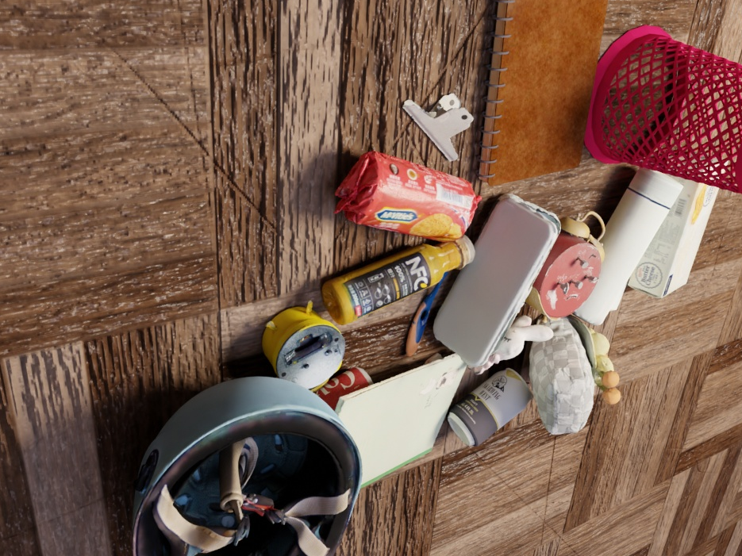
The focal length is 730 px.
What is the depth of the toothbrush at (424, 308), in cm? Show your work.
Opposite edges: (443, 274), (409, 356)
Actual span across the view ≈ 11.2 cm
Span in pixels = √((443 − 409)² + (356 − 274)²) = 89 px
Depth = focal length × actual span ÷ span in pixels = 730 × 11.2 ÷ 89 = 91.9 cm
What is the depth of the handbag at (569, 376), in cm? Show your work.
Opposite edges: (572, 317), (572, 433)
Actual span across the view ≈ 16.3 cm
Span in pixels = 433 − 317 = 116 px
Depth = focal length × actual span ÷ span in pixels = 730 × 16.3 ÷ 116 = 102.6 cm
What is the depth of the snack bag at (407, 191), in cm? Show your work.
Opposite edges: (342, 180), (473, 219)
Actual span across the view ≈ 14.7 cm
Span in pixels = √((473 − 342)² + (219 − 180)²) = 137 px
Depth = focal length × actual span ÷ span in pixels = 730 × 14.7 ÷ 137 = 78.3 cm
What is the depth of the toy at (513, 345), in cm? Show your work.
Opposite edges: (472, 369), (551, 329)
Actual span across the view ≈ 12.1 cm
Span in pixels = √((551 − 472)² + (369 − 329)²) = 89 px
Depth = focal length × actual span ÷ span in pixels = 730 × 12.1 ÷ 89 = 99.2 cm
